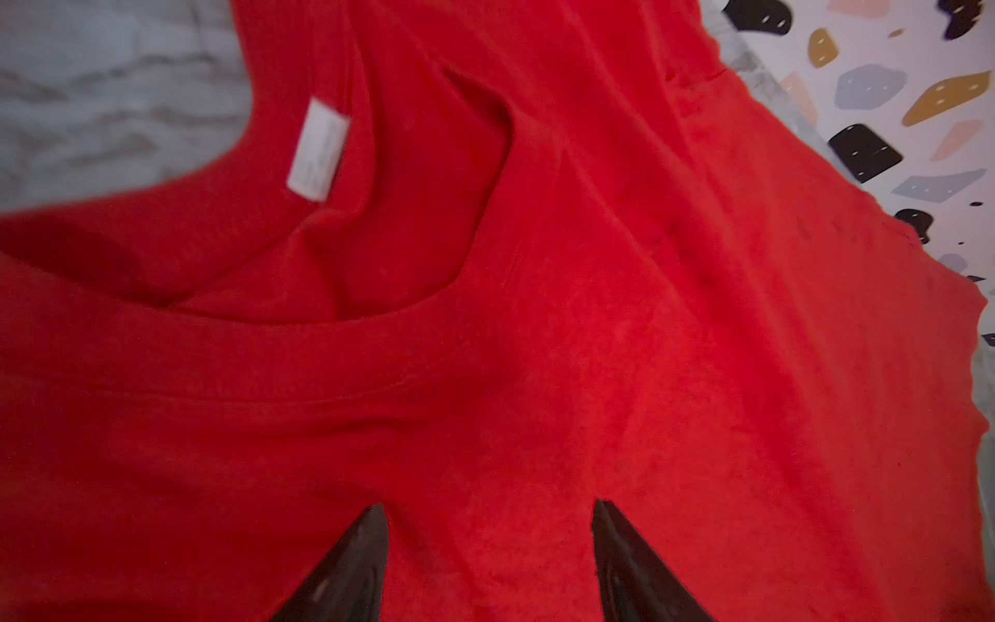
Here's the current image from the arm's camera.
Input: Does aligning the hand with the red cloth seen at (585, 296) involve moving right?
Output: yes
Input: What's the along-axis gap between the gripper tips and the red cloth (inches)? Digits only.
Output: 3.2
Input: In the gripper's frame, where vertically is the red cloth compared with the gripper's line of pointing (inches)? Digits only. Count up as positive.
Output: 1.2
